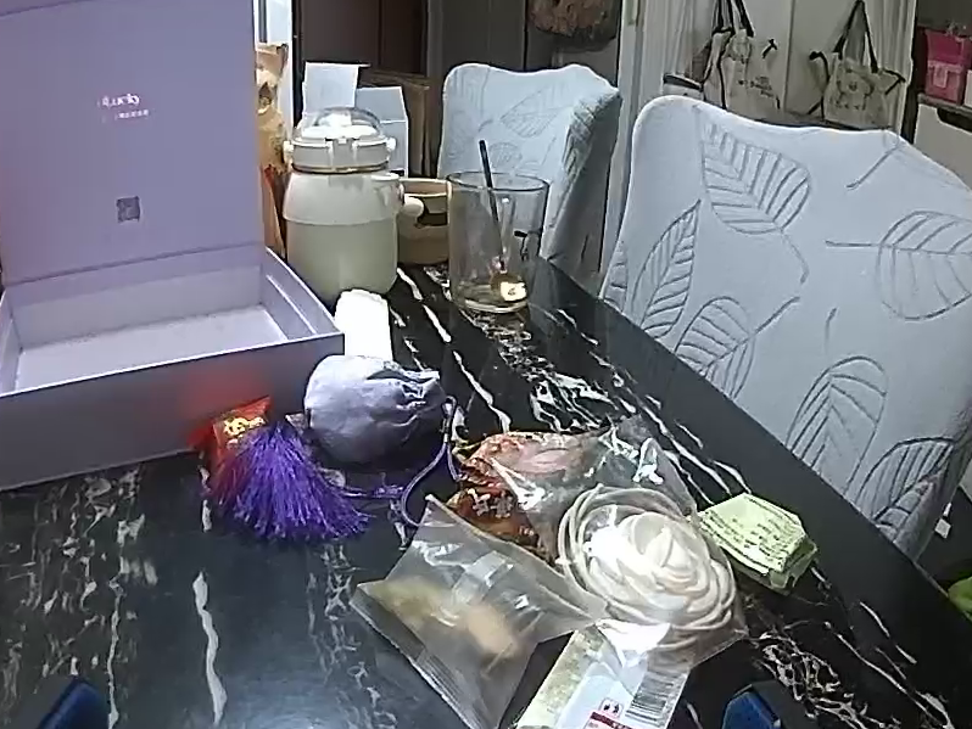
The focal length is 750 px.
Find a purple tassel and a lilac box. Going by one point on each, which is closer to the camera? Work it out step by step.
Purple tassel: at (272, 491), depth ~ 36.6 cm
Lilac box: at (150, 309), depth ~ 58.7 cm
Compare the depths: 36.6 < 58.7
Answer: purple tassel
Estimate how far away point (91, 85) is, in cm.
48.9
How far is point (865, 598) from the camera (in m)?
0.323
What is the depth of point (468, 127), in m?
1.034
